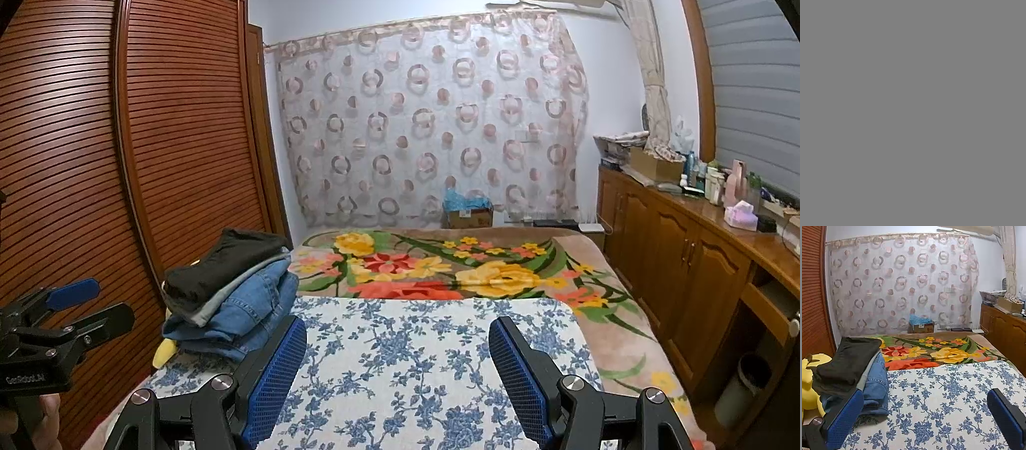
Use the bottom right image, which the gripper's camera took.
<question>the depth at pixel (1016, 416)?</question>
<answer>6.2 cm</answer>
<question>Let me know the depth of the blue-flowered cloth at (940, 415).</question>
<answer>32.8 cm</answer>
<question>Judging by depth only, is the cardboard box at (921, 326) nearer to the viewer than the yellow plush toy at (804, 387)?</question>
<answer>No</answer>
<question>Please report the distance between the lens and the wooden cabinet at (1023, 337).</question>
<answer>128.0 cm</answer>
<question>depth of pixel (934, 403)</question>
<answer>36.9 cm</answer>
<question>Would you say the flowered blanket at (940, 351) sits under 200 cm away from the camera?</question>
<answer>Yes</answer>
